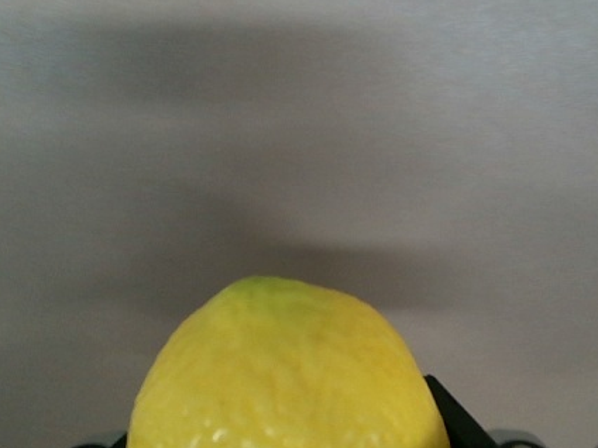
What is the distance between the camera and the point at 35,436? 10 in
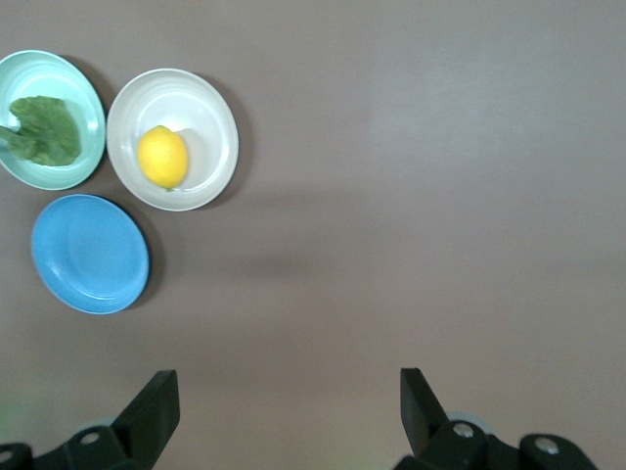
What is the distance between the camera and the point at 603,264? 20 in
